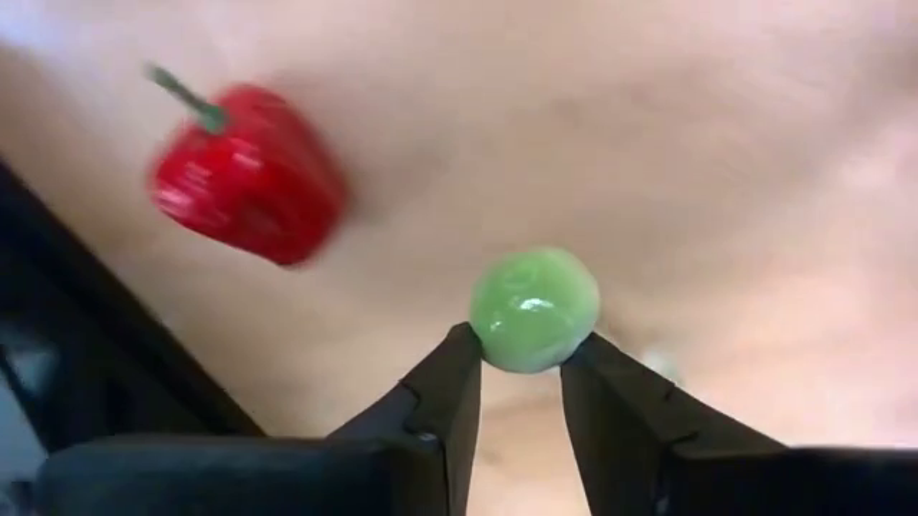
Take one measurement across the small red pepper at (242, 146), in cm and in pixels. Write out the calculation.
Physical span ≈ 3.3 cm
Edge pixels: (208, 237), (265, 90)
Span in pixels = √((265 - 208)² + (237 - 90)²) = 158 px
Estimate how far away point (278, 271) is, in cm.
13.0
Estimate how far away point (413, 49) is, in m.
0.10
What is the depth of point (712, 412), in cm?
6.7
